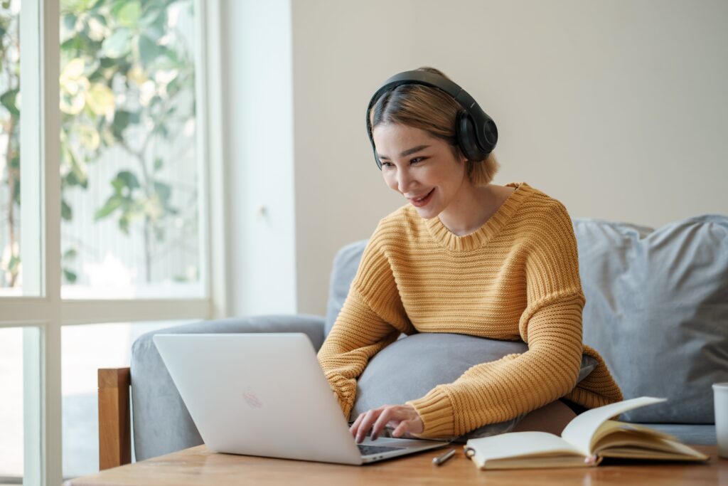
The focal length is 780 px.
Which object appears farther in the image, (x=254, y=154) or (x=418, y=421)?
(x=254, y=154)

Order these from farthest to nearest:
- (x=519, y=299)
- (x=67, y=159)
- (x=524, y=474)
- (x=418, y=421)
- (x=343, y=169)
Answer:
(x=343, y=169) > (x=67, y=159) > (x=519, y=299) > (x=418, y=421) > (x=524, y=474)

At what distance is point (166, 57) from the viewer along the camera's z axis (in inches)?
107

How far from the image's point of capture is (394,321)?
1.52 meters

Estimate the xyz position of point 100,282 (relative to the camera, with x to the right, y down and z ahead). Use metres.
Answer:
(-0.82, 0.12, 2.41)

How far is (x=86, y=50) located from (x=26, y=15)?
0.30 metres

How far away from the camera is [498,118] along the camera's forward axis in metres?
2.45

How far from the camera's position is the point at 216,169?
2.86 m

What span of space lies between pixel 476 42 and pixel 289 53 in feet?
2.16

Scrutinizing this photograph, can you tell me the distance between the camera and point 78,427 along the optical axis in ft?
7.13

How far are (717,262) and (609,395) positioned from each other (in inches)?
18.8

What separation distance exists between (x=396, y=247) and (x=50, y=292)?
3.33 feet

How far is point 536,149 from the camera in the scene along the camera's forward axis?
7.88ft

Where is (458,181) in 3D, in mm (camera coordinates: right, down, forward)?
(166, -107, 1363)

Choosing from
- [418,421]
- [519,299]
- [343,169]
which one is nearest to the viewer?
[418,421]

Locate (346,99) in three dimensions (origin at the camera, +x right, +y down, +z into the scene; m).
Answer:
(-0.06, -0.49, 2.66)

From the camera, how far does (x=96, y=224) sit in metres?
2.39

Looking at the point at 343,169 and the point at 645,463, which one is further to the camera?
the point at 343,169

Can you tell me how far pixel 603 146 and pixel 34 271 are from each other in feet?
5.38

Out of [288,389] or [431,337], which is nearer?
[288,389]

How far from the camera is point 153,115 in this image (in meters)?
2.67

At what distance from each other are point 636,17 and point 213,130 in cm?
150

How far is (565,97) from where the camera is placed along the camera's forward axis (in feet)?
7.79
